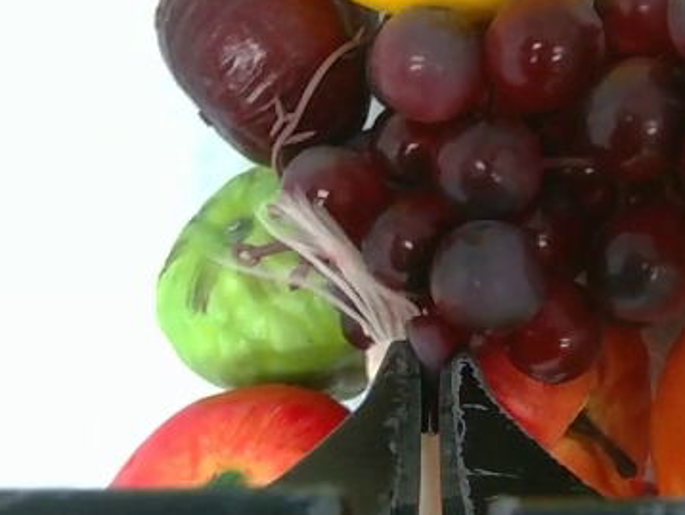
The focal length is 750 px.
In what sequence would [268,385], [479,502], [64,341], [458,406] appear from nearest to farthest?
[479,502] → [458,406] → [268,385] → [64,341]

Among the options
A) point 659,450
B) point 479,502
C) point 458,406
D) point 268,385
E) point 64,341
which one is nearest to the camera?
point 479,502

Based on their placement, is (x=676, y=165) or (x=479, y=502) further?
(x=676, y=165)

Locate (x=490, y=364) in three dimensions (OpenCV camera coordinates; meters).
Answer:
(0.026, 0.019, 0.129)

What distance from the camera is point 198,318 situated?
202mm

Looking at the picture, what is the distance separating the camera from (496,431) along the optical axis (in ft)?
0.311

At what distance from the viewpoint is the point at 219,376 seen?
20.5 cm

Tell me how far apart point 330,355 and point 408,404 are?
8.6cm

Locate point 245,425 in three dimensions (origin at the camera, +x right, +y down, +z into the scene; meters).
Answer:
(-0.021, 0.038, 0.172)

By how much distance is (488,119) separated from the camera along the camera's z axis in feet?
0.402

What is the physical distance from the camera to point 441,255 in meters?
0.120

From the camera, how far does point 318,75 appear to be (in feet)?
0.510

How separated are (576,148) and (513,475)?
0.062 meters

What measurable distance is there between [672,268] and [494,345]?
0.032 metres

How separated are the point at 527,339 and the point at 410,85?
0.046 meters

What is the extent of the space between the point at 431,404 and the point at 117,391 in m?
0.174

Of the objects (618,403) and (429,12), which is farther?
(618,403)

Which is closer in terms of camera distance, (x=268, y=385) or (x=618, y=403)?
(x=618, y=403)

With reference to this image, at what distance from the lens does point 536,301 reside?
11.6 cm

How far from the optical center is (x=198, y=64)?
0.521 feet

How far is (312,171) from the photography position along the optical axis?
0.141 metres

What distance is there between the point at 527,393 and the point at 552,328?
17 millimetres

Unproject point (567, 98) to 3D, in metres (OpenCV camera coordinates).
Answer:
(0.037, -0.026, 0.119)
